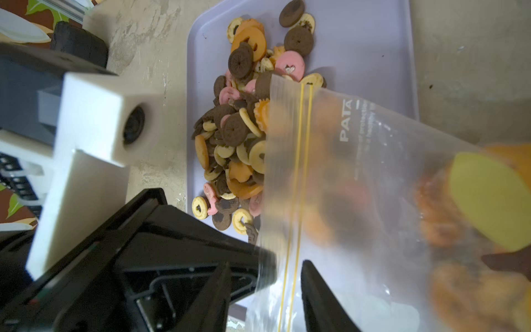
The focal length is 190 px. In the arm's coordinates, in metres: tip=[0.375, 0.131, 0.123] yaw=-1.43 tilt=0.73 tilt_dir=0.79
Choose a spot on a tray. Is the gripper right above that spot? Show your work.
Tray: at (362, 53)
Going straight down, the gripper lands at: (316, 228)
Offset right in the picture ≈ 0.048 m
Offset up in the picture ≈ 0.158 m
Picture right, in the arm's axes = (cos(yaw), sin(yaw)) = (cos(-1.43), sin(-1.43)) = (0.140, -0.990)
Picture up, in the arm's axes = (-sin(yaw), cos(yaw)) = (0.990, 0.140)
Move = offset right × picture right + offset up × picture up = 0.048 × (0.140, -0.990) + 0.158 × (0.990, 0.140) = (0.163, -0.025) m
New position = tip + move = (0.375, 0.131) + (0.163, -0.025) = (0.538, 0.106) m
Distance to move = √(0.163² + (-0.025)²) = 0.165 m
Lined up (within 0.02 m)? 0.165 ≥ 0.02, so no
